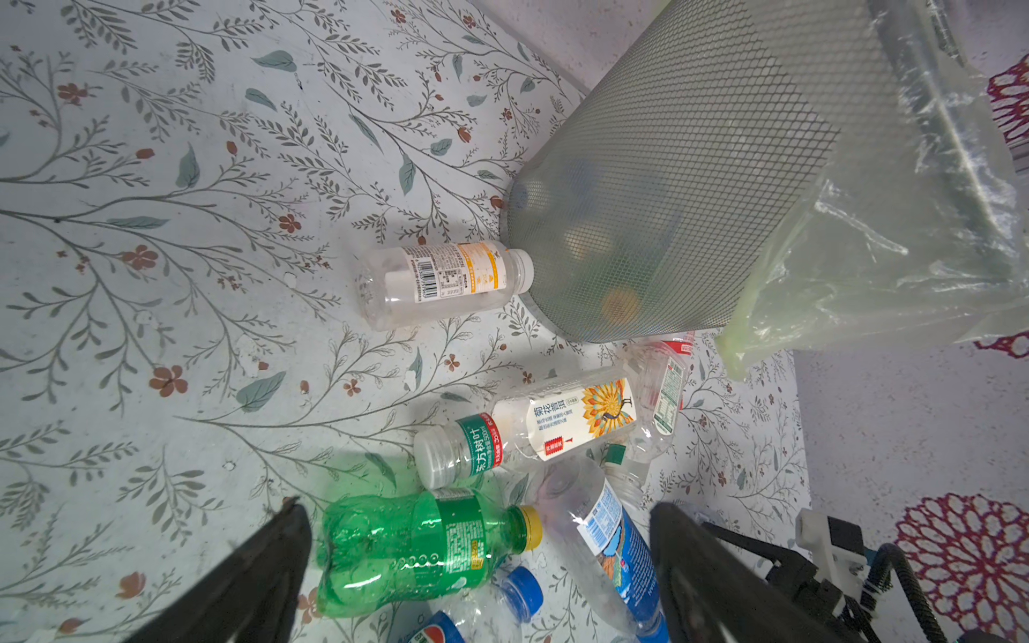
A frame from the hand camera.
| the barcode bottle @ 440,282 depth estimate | 0.27 metres |
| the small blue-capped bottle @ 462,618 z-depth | 0.28 metres |
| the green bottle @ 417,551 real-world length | 0.16 metres |
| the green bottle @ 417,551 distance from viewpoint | 0.22 metres |
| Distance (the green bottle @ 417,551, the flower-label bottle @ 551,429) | 0.12 metres |
